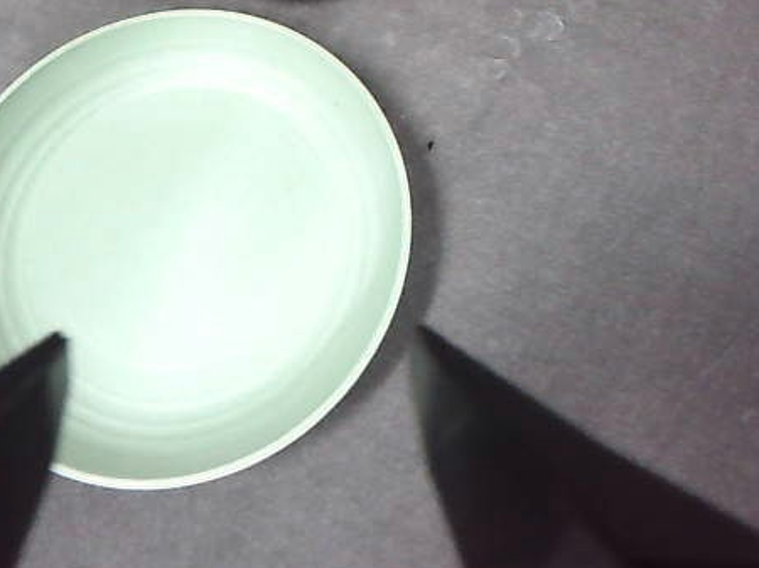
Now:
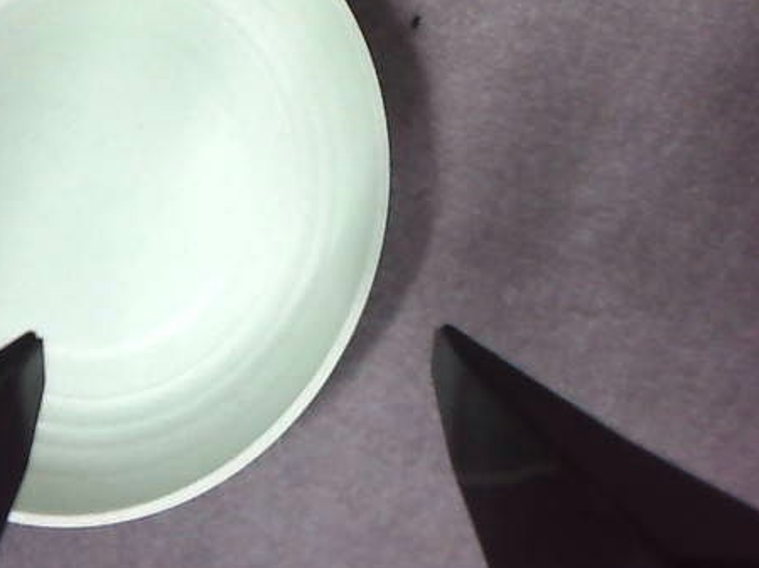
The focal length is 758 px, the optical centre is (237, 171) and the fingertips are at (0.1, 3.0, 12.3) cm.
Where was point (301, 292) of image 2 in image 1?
[332, 330]
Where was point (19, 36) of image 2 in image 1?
[132, 126]
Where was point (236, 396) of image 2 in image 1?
[275, 407]
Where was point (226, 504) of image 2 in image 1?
[257, 498]
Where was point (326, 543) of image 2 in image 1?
[338, 534]
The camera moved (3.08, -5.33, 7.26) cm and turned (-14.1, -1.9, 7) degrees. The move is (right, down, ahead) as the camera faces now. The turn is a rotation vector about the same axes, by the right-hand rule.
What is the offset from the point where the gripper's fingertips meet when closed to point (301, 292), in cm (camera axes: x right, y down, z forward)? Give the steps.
In image 1: (332, 330)
Lens distortion: small
With the camera's turn undone = (332, 330) rotated by (14.1, 1.9, -7) degrees = (363, 128)
Parallax in y = 128 - 292 = -164 px
Pixels from centre = 128 - 171 = -43 px
Depth = (focal length · move down - pixels from centre · move ahead) / parallax = (758 · (-5.33) - (-43) · 7.26) / (-164) = (-4040.14 - (-312.18)) / (-164) = -3727.96 / (-164) = 22.7 cm
Right of the camera = (x - centre x) · depth / focal length = (301 - 237) · 22.7 / 758 = 1.9 cm
Down from the camera = (y - centre y) · depth / focal length = (292 - 171) · 22.7 / 758 = 3.6 cm
From the fingertips = (right, down, depth) - fingertips = (1.9, 3.6, 22.7) - (0.1, 3.0, 12.3) = (1.8, 0.6, 10.4) cm
Between the fingers? no
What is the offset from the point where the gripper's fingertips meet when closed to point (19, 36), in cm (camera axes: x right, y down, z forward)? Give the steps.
In image 1: (132, 126)
Lens distortion: small
With the camera's turn undone = (132, 126) rotated by (14.1, 1.9, -7) degrees = (137, -54)
Parallax in x = 137 - 19 = 118 px
Pixels from centre = 137 - 237 = -100 px
Depth = (focal length · move right - pixels from centre · move ahead) / parallax = (758 · 3.08 - (-100) · 7.26) / 118 = (2334.64 - (-726)) / 118 = 3060.64 / 118 = 25.9 cm
Right of the camera = (x - centre x) · depth / focal length = (19 - 237) · 25.9 / 758 = -7.4 cm
Down from the camera = (y - centre y) · depth / focal length = (36 - 171) · 25.9 / 758 = -4.6 cm
From the fingertips = (right, down, depth) - fingertips = (-7.4, -4.6, 25.9) - (0.1, 3.0, 12.3) = (-7.5, -7.6, 13.6) cm
Between the fingers? no
